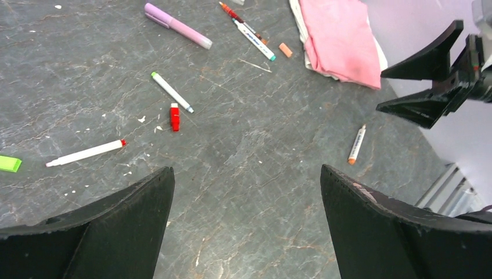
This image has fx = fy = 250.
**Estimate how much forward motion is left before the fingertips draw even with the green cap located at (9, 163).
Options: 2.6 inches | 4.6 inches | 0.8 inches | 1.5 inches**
2.6 inches

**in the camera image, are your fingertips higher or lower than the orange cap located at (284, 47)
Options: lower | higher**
lower

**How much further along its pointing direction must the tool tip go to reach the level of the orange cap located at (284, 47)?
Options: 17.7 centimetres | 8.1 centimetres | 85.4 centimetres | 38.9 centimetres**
38.9 centimetres

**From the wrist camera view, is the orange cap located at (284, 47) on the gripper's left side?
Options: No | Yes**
No

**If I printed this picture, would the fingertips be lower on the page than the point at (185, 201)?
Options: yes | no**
no

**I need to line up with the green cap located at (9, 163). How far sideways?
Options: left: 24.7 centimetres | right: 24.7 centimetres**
left: 24.7 centimetres

